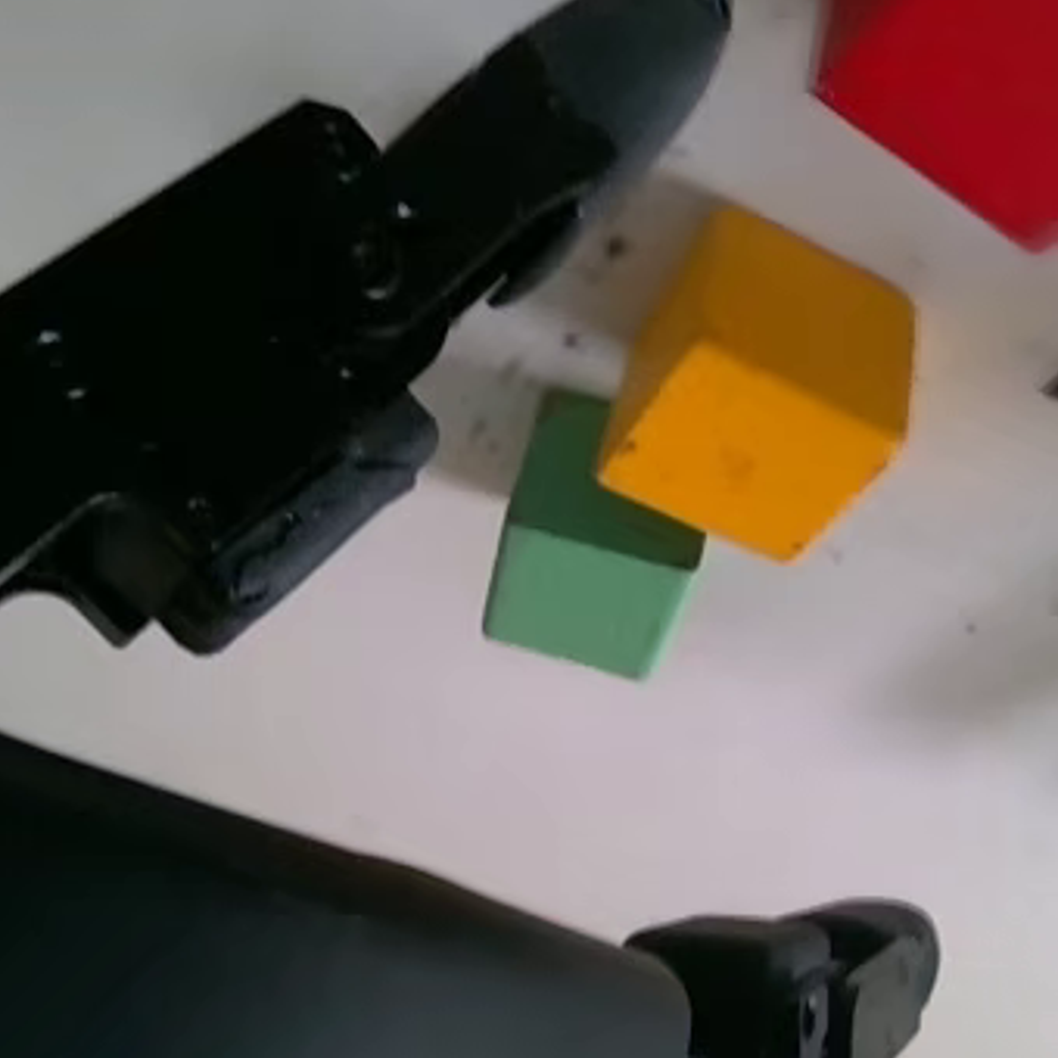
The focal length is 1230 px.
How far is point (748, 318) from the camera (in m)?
0.24
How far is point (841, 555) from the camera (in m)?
0.34
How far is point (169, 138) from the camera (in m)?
0.27
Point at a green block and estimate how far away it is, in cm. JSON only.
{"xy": [592, 580], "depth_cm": 29.5}
